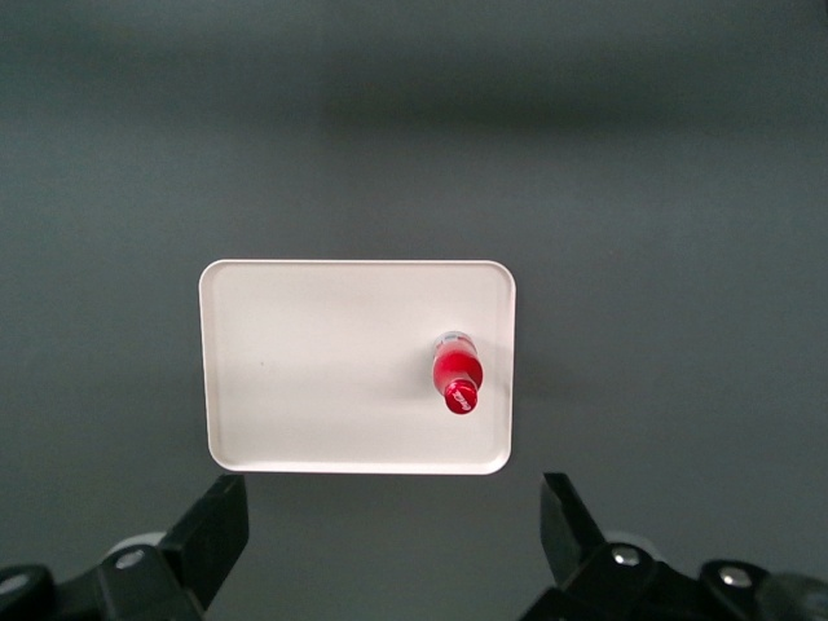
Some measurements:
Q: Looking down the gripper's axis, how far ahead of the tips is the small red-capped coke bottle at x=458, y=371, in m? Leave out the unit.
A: 0.294
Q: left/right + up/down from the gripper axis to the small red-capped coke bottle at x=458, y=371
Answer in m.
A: 0.043 to the right, 0.040 down
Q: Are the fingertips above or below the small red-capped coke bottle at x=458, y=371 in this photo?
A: Below
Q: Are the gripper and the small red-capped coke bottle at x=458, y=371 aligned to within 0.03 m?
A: No
